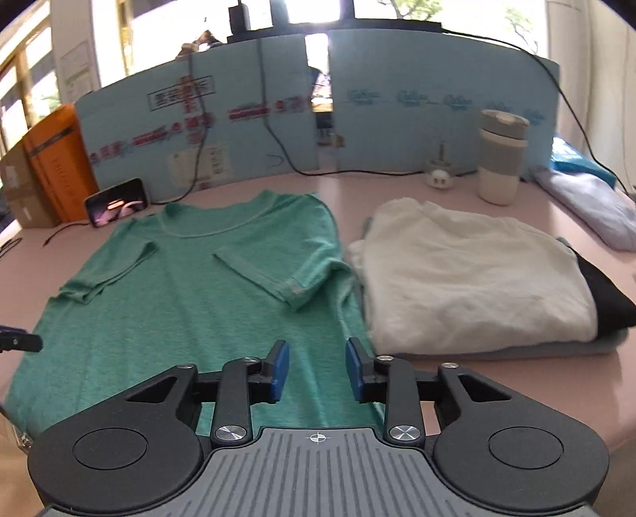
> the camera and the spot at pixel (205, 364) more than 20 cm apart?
Yes.
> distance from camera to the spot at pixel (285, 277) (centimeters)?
Roughly 33.7 cm.
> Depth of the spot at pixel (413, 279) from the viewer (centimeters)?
Roughly 26.2 cm.
